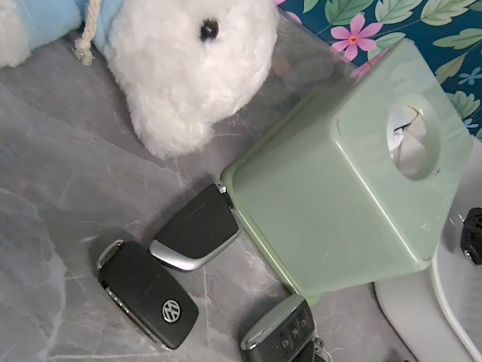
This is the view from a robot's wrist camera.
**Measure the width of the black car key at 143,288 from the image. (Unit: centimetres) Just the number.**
3.4

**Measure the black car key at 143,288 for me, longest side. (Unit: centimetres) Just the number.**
6.7

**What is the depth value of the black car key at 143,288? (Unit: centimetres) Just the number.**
21.3

